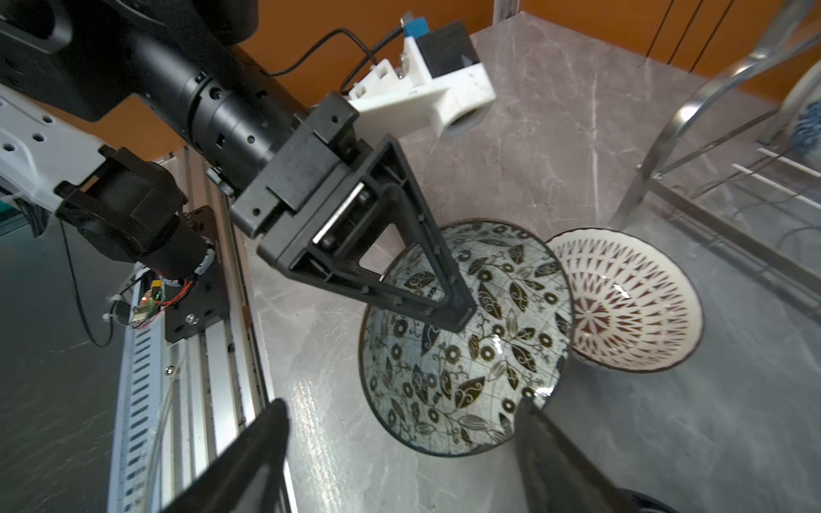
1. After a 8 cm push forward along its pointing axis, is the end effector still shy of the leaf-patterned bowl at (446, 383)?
No
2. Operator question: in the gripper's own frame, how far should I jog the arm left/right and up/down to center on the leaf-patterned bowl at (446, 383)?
Right 2.6 cm and down 5.6 cm
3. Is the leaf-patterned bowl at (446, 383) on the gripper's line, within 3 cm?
No
